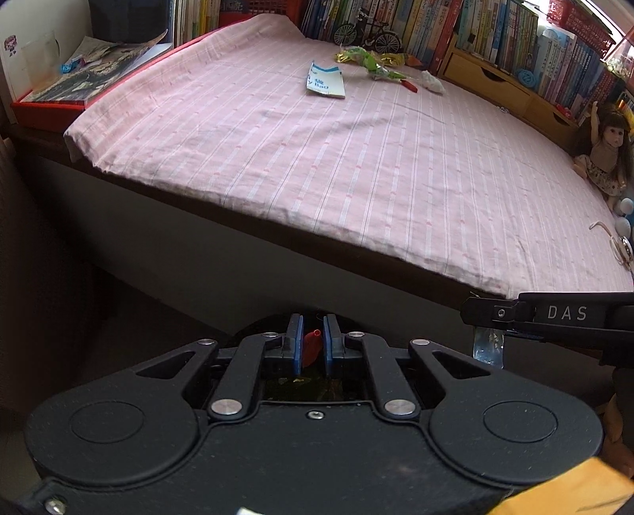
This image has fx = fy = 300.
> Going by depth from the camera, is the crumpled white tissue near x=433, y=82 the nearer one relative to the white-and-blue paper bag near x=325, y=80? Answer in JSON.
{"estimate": false}
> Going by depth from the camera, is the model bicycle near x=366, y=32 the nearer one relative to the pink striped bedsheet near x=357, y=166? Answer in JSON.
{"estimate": false}
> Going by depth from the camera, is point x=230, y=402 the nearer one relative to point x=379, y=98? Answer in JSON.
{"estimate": true}
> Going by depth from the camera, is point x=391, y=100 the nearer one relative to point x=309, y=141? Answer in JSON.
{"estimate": false}
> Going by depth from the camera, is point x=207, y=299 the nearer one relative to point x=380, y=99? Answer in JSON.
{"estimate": false}
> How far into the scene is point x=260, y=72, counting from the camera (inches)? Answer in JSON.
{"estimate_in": 17.1}
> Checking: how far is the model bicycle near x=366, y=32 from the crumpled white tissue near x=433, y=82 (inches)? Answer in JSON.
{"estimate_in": 9.6}
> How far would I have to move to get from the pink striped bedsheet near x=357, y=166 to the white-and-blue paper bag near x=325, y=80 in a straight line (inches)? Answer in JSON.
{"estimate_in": 8.8}
